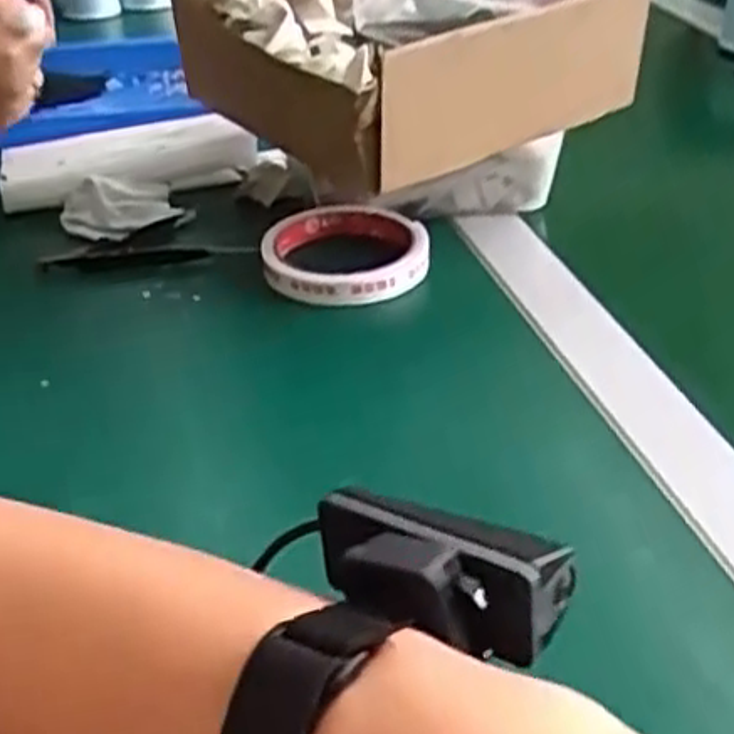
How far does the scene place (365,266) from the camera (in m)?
0.567

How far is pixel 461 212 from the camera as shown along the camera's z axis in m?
0.655

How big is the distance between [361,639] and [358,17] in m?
0.415

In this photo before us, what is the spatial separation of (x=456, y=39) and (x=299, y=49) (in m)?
0.094

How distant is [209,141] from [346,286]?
6.89 inches

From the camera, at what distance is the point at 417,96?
1.666ft

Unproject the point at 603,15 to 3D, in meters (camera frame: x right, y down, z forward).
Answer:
(0.117, -0.174, 0.546)

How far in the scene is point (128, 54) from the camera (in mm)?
868

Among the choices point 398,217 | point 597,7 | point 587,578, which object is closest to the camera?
point 597,7

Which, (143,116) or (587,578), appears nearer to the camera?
(143,116)

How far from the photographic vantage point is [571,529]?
0.808 m

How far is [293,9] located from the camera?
572 millimetres

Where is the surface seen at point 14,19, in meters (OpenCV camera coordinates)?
(-0.222, -0.218, 0.685)

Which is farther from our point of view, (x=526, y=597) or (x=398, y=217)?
(x=398, y=217)

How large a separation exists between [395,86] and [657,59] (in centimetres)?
93.0

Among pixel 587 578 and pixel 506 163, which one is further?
pixel 587 578

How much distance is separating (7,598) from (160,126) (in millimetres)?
485

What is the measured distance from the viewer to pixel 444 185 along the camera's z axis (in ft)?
2.061

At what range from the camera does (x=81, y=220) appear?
645 mm

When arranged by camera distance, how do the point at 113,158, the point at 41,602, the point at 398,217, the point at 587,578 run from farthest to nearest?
the point at 587,578 → the point at 113,158 → the point at 398,217 → the point at 41,602

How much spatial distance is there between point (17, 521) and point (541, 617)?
0.514ft

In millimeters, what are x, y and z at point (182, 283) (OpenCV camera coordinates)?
(-103, -47, 605)

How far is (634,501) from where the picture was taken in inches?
30.48
